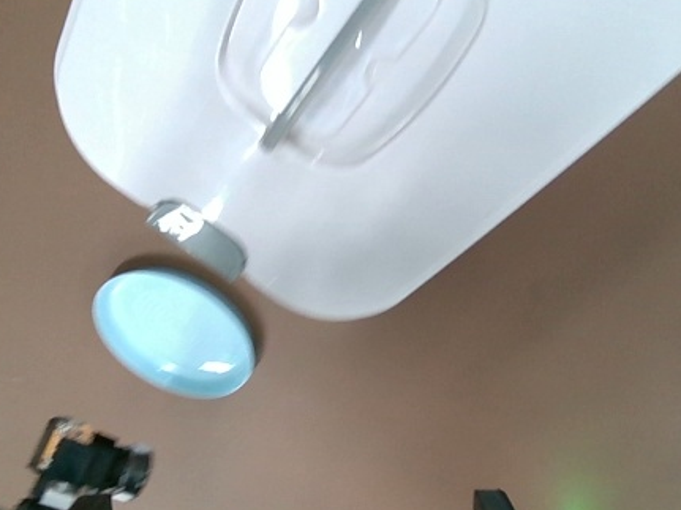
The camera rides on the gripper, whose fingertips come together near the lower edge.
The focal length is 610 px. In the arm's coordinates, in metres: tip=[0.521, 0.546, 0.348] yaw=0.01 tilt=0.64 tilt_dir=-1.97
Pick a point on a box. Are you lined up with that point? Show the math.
Box: at (425, 90)
Where the gripper would land if lowered straight down: (417, 163)
Error right in the picture ≈ 0.001 m
Error up in the picture ≈ 0.037 m
Picture right, in the arm's axes = (cos(yaw), sin(yaw)) = (cos(0.01), sin(0.01)) = (1.000, 0.010)
Picture up, in the arm's axes = (-sin(yaw), cos(yaw)) = (-0.010, 1.000)
Move = error right × picture right + error up × picture up = 0.001 × (1.000, 0.010) + 0.037 × (-0.010, 1.000) = (0.001, 0.037) m
Target = tip + move = (0.521, 0.546) + (0.001, 0.037) = (0.522, 0.583) m
Length of the move = √(0.001² + 0.037²) = 0.037 m
Lined up (within 0.02 m)? 0.037 ≥ 0.02, so no
